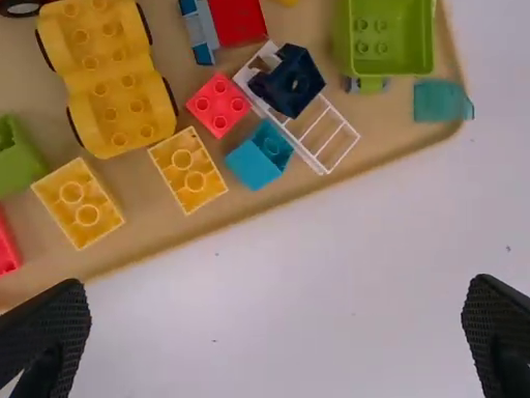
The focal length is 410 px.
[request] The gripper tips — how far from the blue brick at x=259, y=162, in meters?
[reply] 0.176m
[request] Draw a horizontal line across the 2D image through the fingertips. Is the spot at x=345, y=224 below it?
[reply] no
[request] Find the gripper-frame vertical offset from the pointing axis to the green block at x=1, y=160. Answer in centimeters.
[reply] 3.0cm down
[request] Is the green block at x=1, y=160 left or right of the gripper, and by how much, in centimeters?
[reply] 15.5cm to the left
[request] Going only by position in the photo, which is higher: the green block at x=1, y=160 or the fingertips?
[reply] the green block at x=1, y=160
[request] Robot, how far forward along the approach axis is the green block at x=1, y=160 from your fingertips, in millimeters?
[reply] 130mm
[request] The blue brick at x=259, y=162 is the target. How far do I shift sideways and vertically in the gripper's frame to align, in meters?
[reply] 0.012m to the left, 0.051m down
